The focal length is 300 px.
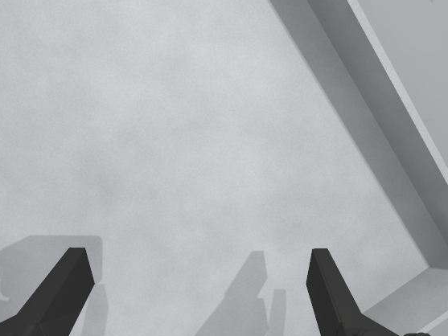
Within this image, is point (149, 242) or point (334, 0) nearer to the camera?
point (334, 0)

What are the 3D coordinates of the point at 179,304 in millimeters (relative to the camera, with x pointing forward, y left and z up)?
(163, 24, -75)

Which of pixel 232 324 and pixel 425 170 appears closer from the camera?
pixel 425 170

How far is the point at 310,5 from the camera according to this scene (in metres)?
0.14

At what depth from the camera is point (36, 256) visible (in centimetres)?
15.4

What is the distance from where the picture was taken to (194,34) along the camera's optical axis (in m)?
0.14

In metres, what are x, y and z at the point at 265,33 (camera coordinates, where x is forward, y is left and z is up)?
(0.144, -0.020, 0.065)

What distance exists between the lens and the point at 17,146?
0.14 m

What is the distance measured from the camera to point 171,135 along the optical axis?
0.15m

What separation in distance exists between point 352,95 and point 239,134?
62 millimetres

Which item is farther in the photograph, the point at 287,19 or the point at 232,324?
the point at 232,324

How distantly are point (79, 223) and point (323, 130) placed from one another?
13.3 cm

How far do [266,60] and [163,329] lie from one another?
15.2 cm

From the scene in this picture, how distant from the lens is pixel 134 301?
0.16m

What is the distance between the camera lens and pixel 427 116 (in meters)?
0.16

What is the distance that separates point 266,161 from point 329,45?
0.07 meters

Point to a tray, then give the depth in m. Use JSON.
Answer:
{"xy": [208, 168], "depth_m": 0.153}

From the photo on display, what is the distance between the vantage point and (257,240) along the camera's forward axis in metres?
0.16
